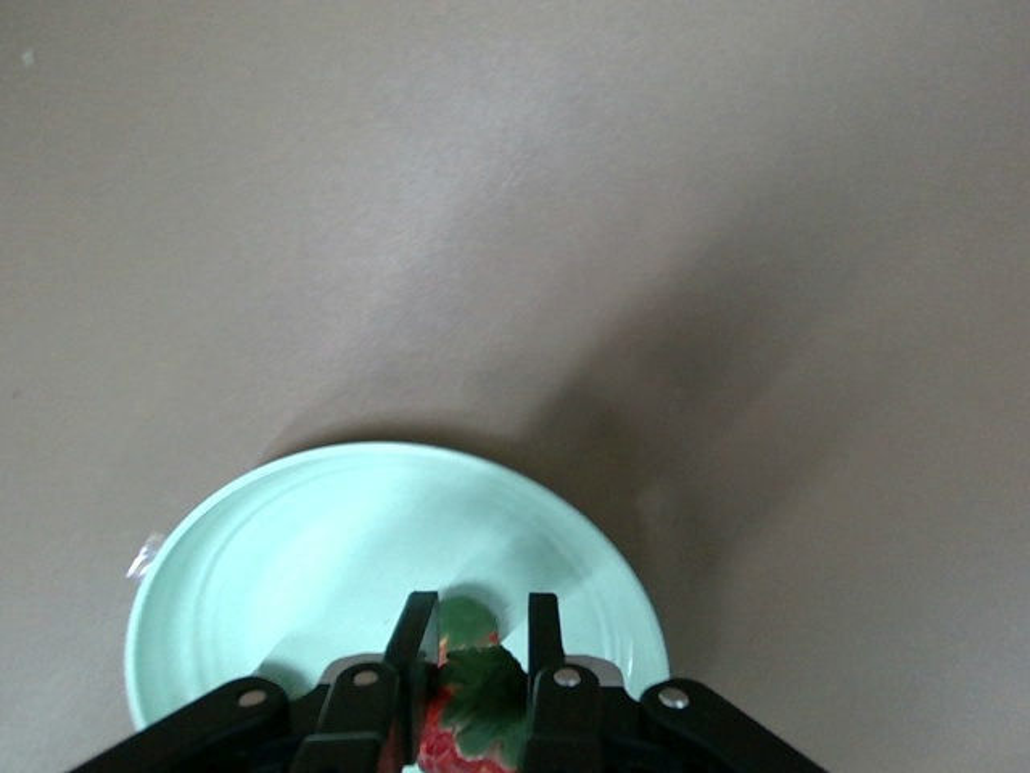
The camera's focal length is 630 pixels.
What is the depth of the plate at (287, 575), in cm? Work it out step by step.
True size ≈ 17.0 cm
Edge pixels: (138, 592), (625, 562)
Apparent size = sqrt((625 - 138)^2 + (592 - 562)^2) = 488 px
Depth = focal length * true size / apparent size = 630 * 17.0 / 488 = 21.9 cm
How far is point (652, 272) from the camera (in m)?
0.208
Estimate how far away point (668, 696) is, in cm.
10.9
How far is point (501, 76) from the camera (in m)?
0.195
